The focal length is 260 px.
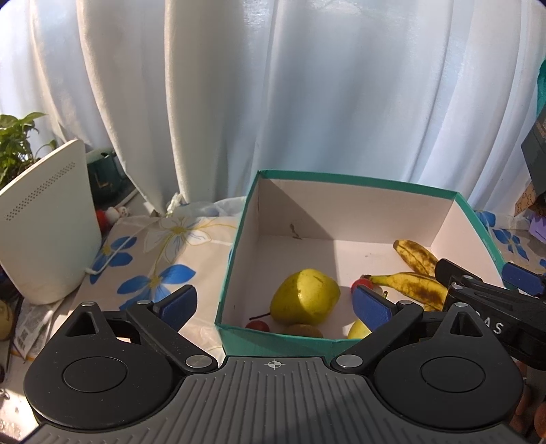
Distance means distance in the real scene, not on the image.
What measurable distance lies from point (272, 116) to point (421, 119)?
0.886ft

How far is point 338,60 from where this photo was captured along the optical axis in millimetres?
318

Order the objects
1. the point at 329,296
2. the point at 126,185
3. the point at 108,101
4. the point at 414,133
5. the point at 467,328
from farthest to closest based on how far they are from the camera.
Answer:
the point at 126,185
the point at 414,133
the point at 108,101
the point at 329,296
the point at 467,328

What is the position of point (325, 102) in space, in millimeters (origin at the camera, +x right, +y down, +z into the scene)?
(83, -196, 366)

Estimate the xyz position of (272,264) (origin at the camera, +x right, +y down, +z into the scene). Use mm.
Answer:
(-1, 51, 332)

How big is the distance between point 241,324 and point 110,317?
0.19 meters

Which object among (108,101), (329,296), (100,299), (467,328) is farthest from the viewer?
(108,101)

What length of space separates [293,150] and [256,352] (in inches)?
13.36

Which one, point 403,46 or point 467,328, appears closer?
point 467,328

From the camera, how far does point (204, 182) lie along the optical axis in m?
0.44

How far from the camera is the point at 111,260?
1.070 ft

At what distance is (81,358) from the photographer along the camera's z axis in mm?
50

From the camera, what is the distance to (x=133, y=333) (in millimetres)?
84

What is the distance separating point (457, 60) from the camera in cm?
28.7

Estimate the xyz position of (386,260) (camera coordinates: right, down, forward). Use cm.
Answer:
(16.2, 5.0, 33.8)

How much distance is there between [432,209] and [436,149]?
191mm

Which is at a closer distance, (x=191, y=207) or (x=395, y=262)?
(x=395, y=262)

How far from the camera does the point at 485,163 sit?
1.308ft

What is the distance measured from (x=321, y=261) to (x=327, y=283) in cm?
9.4

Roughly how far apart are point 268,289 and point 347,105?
1.015 ft

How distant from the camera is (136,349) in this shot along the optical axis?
0.06m

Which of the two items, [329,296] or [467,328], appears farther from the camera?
[329,296]

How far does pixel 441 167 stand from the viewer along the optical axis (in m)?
0.44
